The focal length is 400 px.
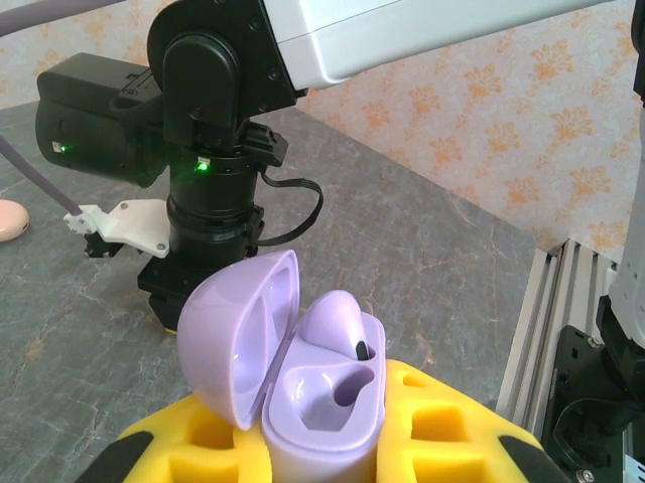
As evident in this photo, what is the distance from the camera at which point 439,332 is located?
0.439 meters

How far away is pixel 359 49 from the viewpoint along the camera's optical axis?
0.598ft

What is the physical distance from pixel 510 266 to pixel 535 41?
0.314 metres

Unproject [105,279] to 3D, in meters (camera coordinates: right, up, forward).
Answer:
(-0.206, -0.036, 0.382)

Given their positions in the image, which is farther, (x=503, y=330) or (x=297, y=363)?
(x=503, y=330)

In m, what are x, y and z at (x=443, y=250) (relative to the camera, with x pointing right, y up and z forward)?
(0.174, -0.011, 0.546)

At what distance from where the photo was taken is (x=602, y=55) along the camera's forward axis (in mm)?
516

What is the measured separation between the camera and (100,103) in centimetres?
21.9

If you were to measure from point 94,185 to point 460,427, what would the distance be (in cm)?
50.5

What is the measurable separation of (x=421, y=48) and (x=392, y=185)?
17.84 inches

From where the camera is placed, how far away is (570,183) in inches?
23.95

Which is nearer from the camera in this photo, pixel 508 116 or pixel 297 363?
pixel 297 363

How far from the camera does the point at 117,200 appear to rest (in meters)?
0.460

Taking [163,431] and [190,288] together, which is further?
[190,288]

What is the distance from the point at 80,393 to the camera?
30.6cm

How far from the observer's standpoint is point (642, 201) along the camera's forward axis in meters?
0.259

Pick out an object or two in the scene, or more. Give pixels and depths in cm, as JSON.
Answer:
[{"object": "lilac charging case", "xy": [302, 413], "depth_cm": 6.7}, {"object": "lid", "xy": [236, 337], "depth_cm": 5.8}]

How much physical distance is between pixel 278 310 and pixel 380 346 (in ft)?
0.077
